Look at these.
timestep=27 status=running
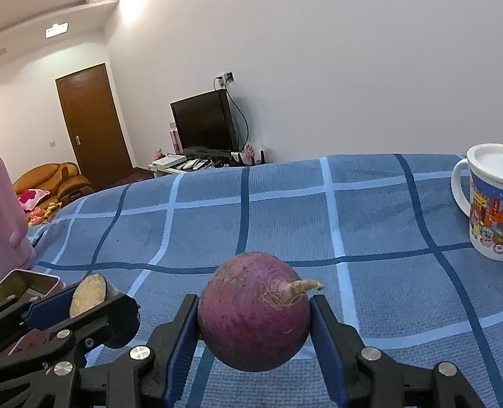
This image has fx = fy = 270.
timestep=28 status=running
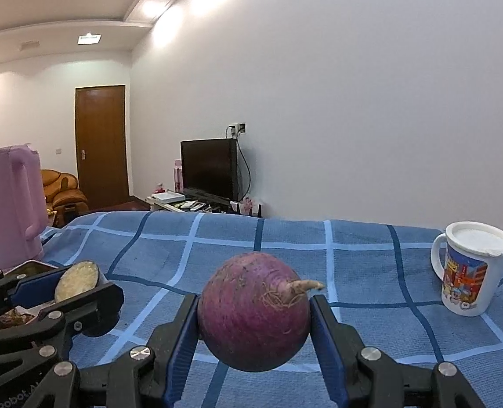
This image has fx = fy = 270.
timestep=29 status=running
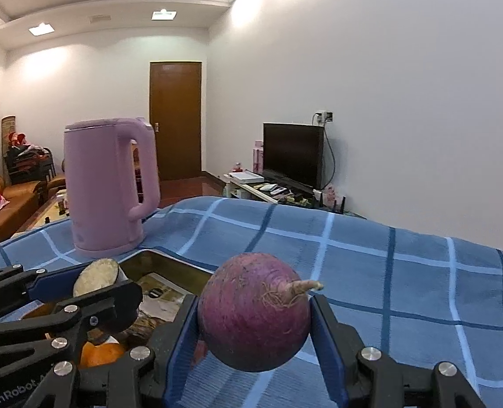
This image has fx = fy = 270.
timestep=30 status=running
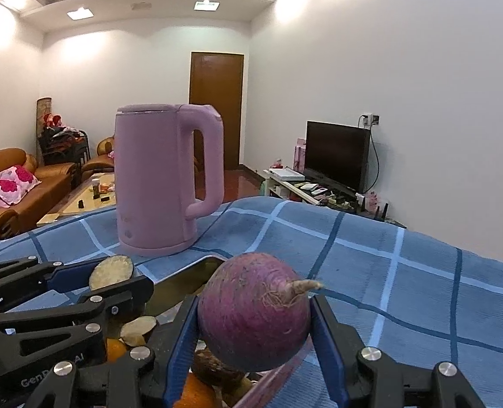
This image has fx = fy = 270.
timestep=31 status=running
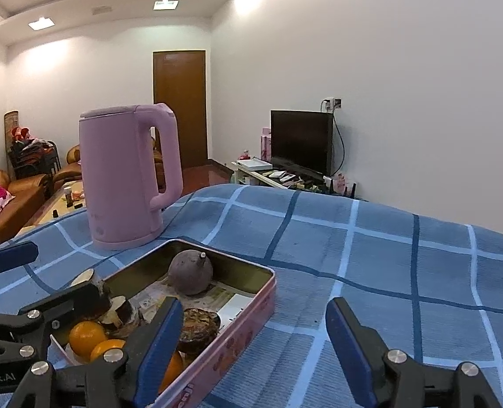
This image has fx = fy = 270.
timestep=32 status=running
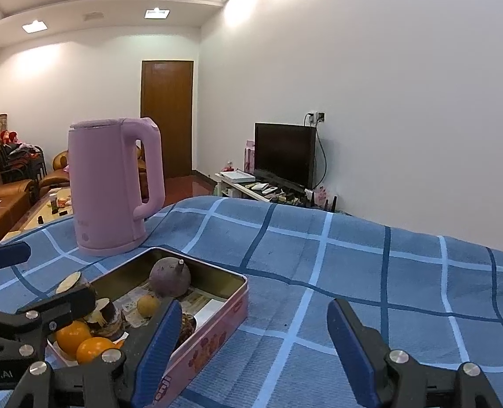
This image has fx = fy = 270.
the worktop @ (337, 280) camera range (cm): 35.9
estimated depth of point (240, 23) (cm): 270.4
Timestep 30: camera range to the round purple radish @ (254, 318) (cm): 8.7
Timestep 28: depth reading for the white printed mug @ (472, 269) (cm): 21.8
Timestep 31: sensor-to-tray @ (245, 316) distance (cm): 21.2
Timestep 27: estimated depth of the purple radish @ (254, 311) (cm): 8.8
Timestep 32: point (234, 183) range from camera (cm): 231.0
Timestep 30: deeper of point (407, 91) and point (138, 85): point (138, 85)
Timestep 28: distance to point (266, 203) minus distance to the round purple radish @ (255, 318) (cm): 173.8
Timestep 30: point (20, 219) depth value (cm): 156.3
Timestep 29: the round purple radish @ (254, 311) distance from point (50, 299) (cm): 13.6
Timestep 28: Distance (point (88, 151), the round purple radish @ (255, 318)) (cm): 454.3
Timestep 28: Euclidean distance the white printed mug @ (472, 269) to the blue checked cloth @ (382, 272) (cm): 13.3
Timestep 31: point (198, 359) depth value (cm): 16.1
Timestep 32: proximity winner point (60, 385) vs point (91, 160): point (60, 385)
